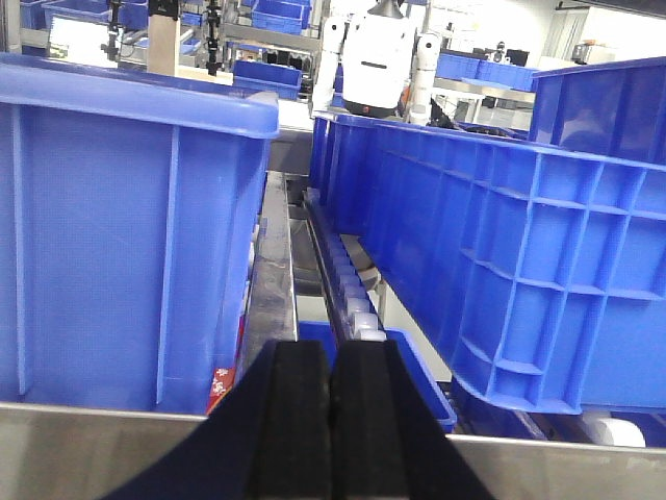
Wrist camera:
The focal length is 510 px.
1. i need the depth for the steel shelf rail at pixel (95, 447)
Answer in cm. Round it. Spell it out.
twenty-four centimetres
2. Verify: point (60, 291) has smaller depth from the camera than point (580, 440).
yes
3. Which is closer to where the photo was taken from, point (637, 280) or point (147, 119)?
point (147, 119)
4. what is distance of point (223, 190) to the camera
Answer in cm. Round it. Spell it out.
twenty-four centimetres
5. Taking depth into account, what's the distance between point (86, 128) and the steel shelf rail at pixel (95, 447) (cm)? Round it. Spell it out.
fourteen centimetres
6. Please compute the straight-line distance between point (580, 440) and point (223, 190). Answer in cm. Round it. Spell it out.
twenty-nine centimetres
